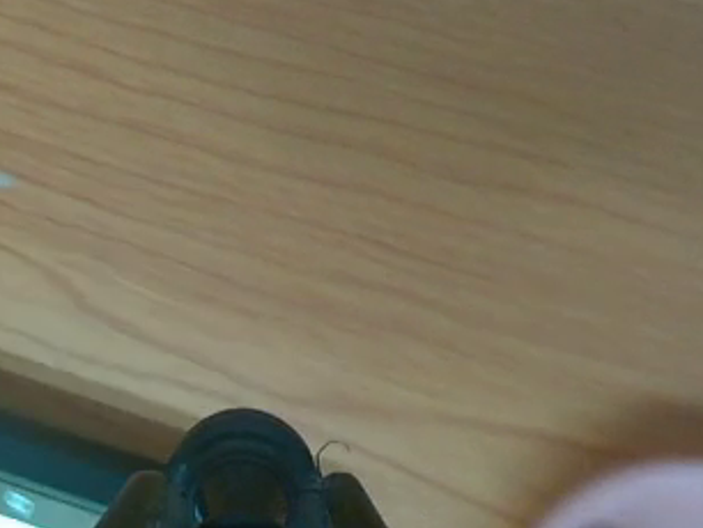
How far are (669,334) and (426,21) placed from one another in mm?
77

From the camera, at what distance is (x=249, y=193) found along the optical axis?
0.178 metres

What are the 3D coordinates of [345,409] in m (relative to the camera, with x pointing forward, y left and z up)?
(0.183, 0.002, -0.029)

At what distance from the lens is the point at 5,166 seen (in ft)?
0.577

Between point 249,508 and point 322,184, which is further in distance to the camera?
point 322,184

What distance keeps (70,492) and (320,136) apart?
8.3 centimetres

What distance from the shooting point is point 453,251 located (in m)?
0.181

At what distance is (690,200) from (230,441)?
0.114 m

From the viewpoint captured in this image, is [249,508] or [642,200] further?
[642,200]

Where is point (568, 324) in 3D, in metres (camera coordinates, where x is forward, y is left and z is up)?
(0.183, -0.042, -0.012)

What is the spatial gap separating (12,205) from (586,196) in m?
0.114

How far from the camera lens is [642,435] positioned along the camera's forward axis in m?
0.186

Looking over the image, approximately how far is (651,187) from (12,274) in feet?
0.419

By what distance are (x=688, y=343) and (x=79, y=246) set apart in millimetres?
121

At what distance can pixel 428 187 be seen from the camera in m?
0.180

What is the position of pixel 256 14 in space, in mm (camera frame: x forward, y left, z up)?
(175, 19, 49)

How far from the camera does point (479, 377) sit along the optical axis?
184mm

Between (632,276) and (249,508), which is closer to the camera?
(249,508)

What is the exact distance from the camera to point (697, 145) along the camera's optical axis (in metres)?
0.181

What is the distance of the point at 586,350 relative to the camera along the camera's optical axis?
0.184 m

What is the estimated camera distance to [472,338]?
0.600 ft
